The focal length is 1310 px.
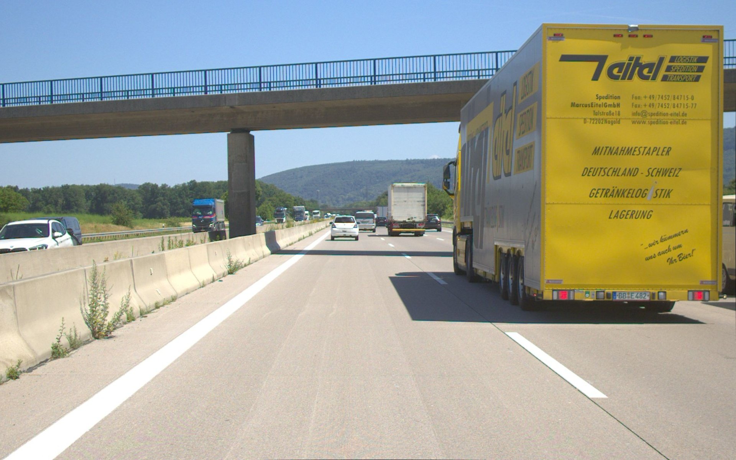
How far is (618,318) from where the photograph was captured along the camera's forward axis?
62.8 ft

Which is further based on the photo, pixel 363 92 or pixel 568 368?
pixel 363 92

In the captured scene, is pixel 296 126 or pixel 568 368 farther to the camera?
pixel 296 126

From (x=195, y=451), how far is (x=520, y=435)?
2.24 m

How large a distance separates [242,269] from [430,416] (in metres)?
23.7

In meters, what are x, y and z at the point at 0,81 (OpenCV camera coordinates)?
(-15.45, -6.02, 55.53)

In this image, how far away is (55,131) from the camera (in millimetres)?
56231

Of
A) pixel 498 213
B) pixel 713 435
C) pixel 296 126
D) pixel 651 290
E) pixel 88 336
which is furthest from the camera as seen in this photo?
pixel 296 126

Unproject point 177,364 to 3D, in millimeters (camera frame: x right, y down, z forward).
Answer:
(-1872, 1379, 13067)

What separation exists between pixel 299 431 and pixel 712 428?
294 cm

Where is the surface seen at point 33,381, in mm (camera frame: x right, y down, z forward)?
(-2980, 1396, 11810)

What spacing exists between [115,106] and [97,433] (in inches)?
1797

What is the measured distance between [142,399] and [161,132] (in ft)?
156

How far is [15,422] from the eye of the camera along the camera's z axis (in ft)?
31.1

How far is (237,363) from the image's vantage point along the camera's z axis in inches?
518

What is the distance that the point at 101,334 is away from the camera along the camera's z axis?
15682 mm

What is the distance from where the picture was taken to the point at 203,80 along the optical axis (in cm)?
5225

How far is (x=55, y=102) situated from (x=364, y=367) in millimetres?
51620

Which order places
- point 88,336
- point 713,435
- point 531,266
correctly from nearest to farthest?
point 713,435
point 88,336
point 531,266

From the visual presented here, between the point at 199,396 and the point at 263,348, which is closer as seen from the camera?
the point at 199,396

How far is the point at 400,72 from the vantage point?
183ft

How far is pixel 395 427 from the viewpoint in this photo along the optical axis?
9391mm

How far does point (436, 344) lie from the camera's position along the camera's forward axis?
15231 millimetres
